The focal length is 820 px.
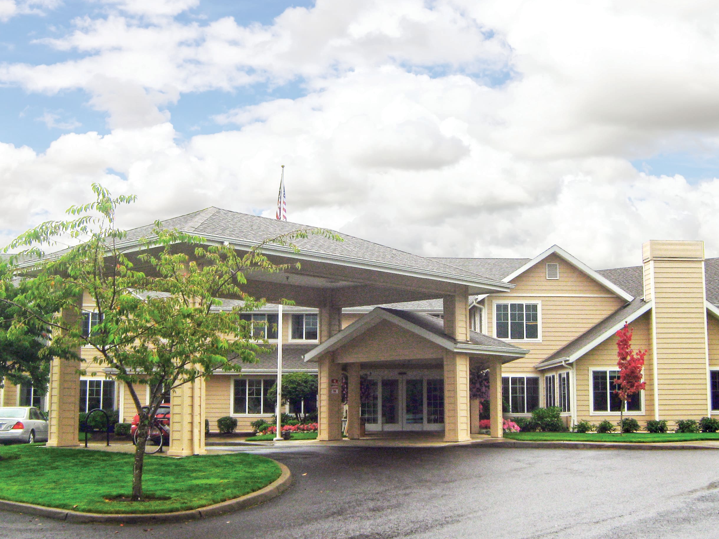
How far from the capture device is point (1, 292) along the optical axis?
1304cm

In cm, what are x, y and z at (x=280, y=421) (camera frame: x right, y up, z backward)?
(-340, -656, -3531)

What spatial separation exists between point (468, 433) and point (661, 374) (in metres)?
10.3

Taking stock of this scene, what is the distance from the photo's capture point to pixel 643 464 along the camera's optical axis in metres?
18.3

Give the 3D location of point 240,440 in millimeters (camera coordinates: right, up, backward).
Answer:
(-4732, -6824, -32748)

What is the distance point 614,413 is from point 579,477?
666 inches

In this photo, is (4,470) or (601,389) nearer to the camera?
(4,470)

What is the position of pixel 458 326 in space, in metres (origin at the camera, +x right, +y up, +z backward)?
(3.14, -1.81, -25.78)

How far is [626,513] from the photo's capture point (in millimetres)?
11958

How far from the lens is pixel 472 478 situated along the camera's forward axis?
16.5m

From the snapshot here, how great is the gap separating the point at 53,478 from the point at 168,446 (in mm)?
6527

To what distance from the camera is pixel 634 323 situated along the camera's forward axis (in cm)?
3249

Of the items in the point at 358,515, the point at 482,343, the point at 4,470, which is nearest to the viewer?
the point at 358,515

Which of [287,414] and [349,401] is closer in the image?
[349,401]

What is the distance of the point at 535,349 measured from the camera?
35140mm

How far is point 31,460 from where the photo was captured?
1917 centimetres

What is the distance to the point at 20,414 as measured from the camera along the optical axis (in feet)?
97.0

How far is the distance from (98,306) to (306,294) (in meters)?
15.3

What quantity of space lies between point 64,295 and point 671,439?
19816mm

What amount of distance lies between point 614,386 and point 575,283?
520 centimetres

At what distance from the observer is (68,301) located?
43.4 feet

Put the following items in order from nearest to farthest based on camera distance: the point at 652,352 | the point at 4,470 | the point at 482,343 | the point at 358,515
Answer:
the point at 358,515
the point at 4,470
the point at 482,343
the point at 652,352

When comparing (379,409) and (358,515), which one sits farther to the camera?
(379,409)
